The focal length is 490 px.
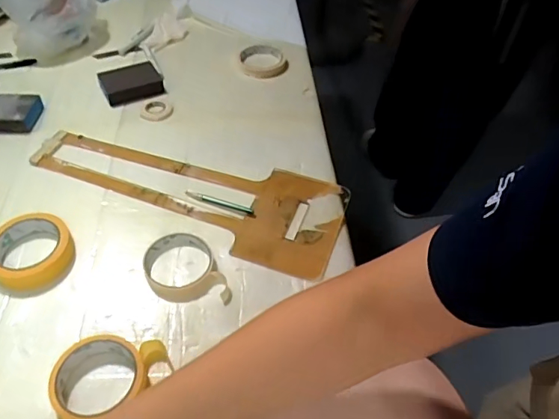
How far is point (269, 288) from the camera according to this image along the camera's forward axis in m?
0.59

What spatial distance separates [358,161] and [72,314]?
127.3cm

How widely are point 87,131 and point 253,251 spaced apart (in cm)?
35.1

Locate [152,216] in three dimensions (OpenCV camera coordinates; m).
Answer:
(-0.173, 0.010, 0.654)

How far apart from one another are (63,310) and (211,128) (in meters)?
0.35

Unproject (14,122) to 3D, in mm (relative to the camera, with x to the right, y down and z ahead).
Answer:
(-417, -137, 751)

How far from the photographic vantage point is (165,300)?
0.57 metres

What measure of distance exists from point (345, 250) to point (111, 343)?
0.30 metres

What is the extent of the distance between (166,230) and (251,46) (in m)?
0.42

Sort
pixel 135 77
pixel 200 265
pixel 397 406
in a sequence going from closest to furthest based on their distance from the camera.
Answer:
1. pixel 397 406
2. pixel 200 265
3. pixel 135 77

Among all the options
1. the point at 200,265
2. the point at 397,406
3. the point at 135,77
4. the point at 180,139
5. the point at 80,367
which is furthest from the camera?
the point at 135,77

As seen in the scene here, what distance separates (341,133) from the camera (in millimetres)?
1715

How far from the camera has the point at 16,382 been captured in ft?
1.64

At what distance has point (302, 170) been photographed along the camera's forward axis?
2.362ft

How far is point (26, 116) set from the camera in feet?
2.49

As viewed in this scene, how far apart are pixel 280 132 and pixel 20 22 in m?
0.51

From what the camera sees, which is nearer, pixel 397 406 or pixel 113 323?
pixel 397 406

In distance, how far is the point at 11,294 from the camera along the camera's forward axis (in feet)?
1.84

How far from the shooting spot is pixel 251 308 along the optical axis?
567 millimetres

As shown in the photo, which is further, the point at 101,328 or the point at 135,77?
the point at 135,77

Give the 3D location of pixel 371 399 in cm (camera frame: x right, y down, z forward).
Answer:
(7.7, 15.9, 40.8)

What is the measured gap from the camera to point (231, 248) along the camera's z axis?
0.62m

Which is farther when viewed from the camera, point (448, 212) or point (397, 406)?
point (448, 212)
